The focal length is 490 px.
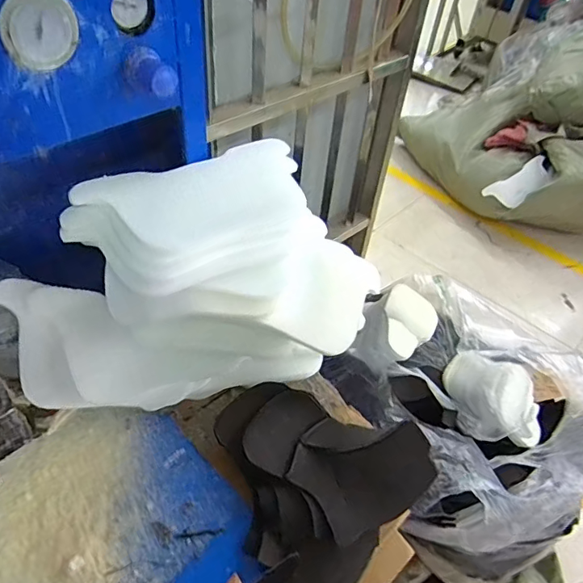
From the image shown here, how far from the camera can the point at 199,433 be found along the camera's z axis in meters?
0.565

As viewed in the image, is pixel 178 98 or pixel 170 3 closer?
pixel 170 3

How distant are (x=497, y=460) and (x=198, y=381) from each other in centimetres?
52.3

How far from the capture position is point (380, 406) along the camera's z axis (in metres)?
0.765

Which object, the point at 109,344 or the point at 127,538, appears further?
the point at 109,344

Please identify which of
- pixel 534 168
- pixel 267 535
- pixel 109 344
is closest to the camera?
pixel 267 535

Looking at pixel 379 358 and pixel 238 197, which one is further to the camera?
pixel 379 358

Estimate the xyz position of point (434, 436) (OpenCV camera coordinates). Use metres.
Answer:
(0.214, 0.216, 0.743)

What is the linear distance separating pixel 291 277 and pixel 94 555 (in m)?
0.329

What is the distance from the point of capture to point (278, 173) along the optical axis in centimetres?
56.6

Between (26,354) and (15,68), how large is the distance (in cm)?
29.9

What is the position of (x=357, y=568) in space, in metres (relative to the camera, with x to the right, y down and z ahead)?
(0.063, 0.264, 0.477)

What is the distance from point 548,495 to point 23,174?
2.707 feet

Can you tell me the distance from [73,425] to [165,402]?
111mm

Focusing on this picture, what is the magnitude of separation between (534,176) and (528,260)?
302mm

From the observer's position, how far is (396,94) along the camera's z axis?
3.200ft

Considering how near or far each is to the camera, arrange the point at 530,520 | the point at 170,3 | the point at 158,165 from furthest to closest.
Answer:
1. the point at 530,520
2. the point at 158,165
3. the point at 170,3

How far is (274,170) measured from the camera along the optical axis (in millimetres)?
569

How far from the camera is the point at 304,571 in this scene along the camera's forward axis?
0.466m

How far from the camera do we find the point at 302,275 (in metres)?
0.521

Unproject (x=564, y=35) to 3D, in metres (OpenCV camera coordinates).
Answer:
(1.064, -0.999, 1.913)

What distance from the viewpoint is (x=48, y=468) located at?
520 millimetres

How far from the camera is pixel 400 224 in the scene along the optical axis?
1843 mm
